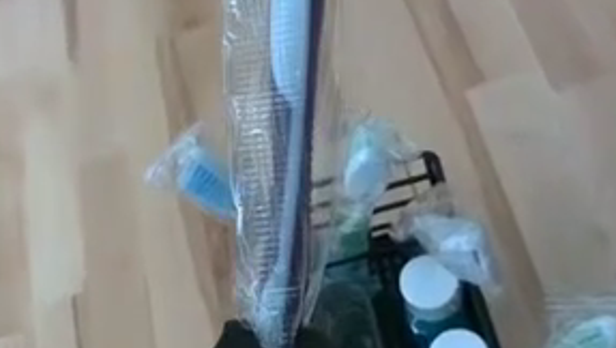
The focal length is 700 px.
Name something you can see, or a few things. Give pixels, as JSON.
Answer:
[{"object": "plastic-wrapped toothbrush", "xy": [282, 80]}]

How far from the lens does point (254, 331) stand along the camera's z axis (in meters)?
0.102

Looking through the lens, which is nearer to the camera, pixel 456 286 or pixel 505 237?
pixel 456 286

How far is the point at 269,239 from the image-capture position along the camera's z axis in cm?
10.6

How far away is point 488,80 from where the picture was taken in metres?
0.471

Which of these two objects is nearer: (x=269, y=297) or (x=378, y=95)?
(x=269, y=297)

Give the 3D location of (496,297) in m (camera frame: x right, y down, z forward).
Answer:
(0.104, 0.069, 0.401)

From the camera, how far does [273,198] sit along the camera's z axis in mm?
107

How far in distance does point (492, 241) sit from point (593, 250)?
5.2cm

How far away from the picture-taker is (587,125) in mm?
437

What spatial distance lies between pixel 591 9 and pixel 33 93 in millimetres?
436

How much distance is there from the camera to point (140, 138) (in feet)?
1.757

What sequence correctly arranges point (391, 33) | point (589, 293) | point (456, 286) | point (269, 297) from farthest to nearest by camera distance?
point (391, 33) > point (589, 293) > point (456, 286) > point (269, 297)

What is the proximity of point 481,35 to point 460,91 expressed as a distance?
44mm

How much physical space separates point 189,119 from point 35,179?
0.141m

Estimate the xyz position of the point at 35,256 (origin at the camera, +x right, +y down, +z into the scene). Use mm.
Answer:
(-210, 63, 510)

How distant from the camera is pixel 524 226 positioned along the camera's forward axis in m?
0.416

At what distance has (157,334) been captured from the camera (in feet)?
1.481
